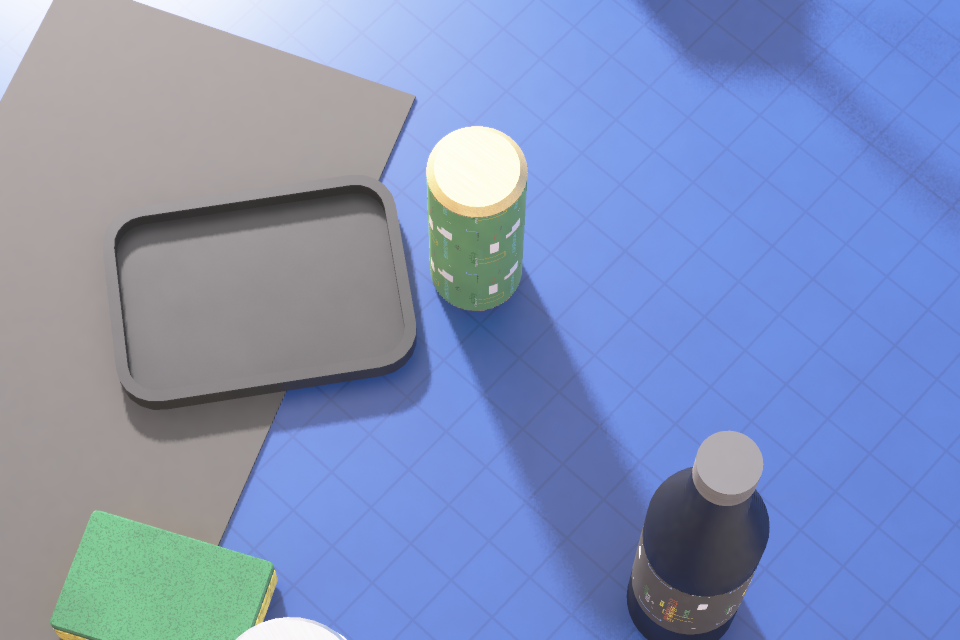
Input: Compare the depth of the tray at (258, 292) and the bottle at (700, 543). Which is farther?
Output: the tray
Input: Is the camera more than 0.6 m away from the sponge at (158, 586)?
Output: yes
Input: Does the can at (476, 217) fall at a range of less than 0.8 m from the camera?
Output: no
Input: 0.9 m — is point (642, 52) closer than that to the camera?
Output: no
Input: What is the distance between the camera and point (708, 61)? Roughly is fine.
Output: about 1.3 m
